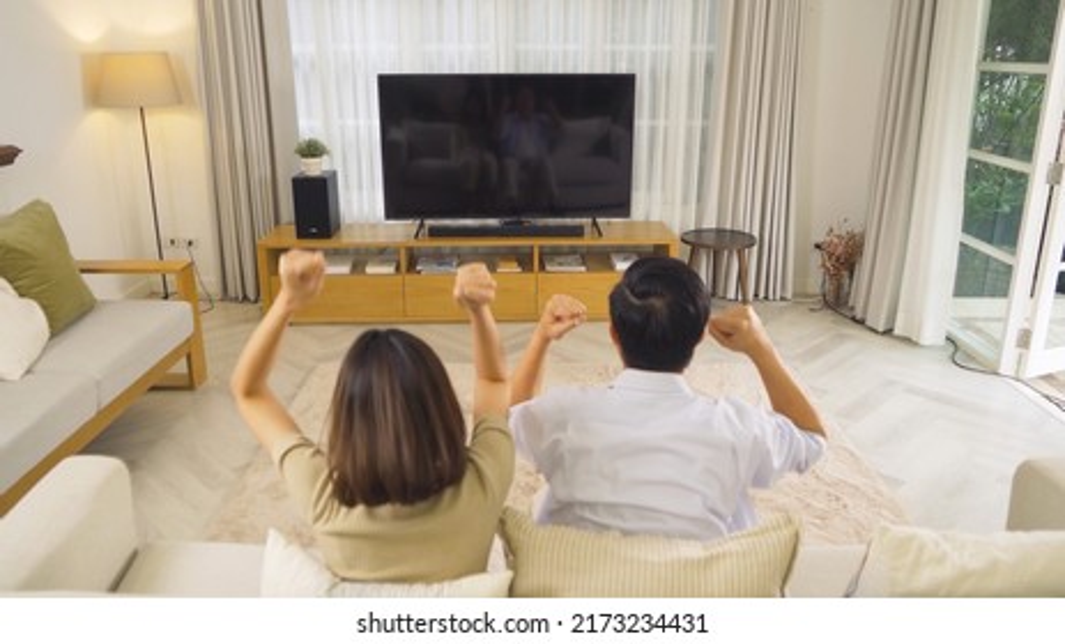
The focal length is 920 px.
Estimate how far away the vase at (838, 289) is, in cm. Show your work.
Endpoints: (837, 276), (837, 308)
True size ≈ 17.9 cm
Size in pixels = 308 - 276 = 32 px
Distance from the camera = focal length × true size / size in pixels = 920 × 17.9 / 32 = 514.6 cm
